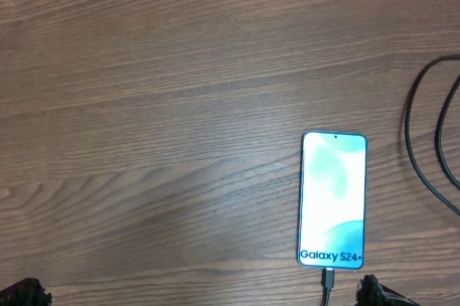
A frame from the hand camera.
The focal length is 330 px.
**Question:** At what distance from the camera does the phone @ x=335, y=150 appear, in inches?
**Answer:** about 15.2 inches

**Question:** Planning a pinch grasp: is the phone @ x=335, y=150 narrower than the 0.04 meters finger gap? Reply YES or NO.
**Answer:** NO

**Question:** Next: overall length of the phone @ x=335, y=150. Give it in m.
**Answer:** about 0.158 meters

